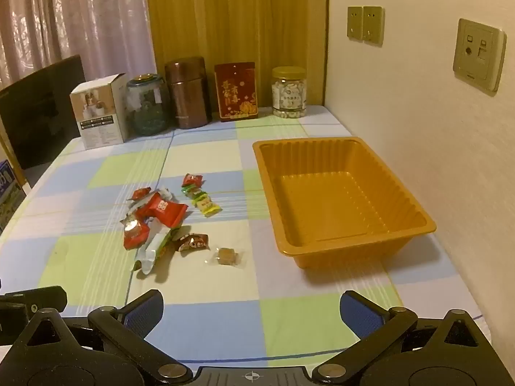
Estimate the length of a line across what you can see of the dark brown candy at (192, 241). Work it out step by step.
True size ≈ 5.0 cm
Endpoints: (174, 244), (208, 240)
Size in pixels = √((208 − 174)² + (244 − 240)²) = 34 px
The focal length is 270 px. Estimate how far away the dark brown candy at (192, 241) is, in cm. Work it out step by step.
Distance = focal length × true size / size in pixels = 270 × 5.0 / 34 = 39.7 cm
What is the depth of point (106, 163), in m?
0.597
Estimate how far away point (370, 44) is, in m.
0.443
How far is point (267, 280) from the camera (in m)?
0.334
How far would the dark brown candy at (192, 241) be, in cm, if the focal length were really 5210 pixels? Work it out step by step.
Distance = focal length × true size / size in pixels = 5210 × 5.0 / 34 = 766.2 cm
